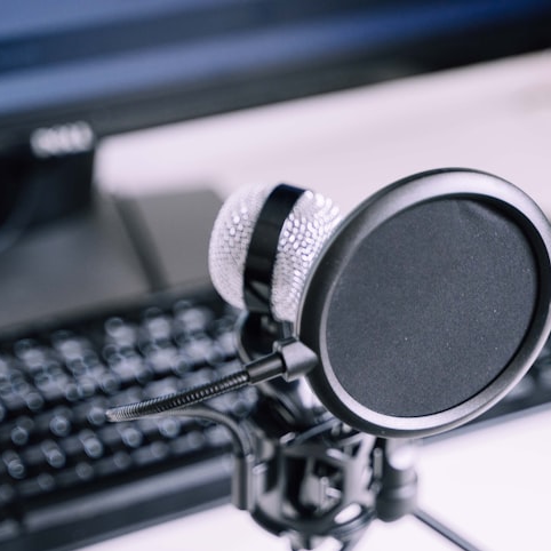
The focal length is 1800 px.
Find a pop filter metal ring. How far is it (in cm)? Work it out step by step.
Pixel: (351, 245)
Endpoints: (328, 409), (520, 190)
Span in the image = √((520 − 328)² + (409 − 190)²) = 291 px
Actual span ≈ 9.9 cm
Depth = focal length × actual span ÷ span in the image = 1800 × 9.9 ÷ 291 = 61.2 cm
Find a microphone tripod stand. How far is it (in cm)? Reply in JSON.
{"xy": [330, 501], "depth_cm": 67.6}
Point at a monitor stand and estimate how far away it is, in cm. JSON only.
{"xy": [17, 276], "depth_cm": 92.1}
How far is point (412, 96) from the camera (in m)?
1.121
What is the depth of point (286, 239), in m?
0.632
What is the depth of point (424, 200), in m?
0.598
